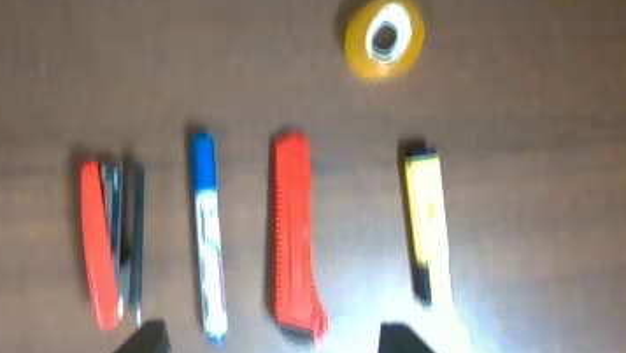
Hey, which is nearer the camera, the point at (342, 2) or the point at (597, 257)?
The point at (342, 2) is in front.
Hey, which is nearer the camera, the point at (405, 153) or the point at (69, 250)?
The point at (69, 250) is in front.
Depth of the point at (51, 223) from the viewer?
The depth is 0.366 m.
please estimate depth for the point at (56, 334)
That's 0.372 m.
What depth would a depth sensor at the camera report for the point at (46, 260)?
Close to 0.367 m.
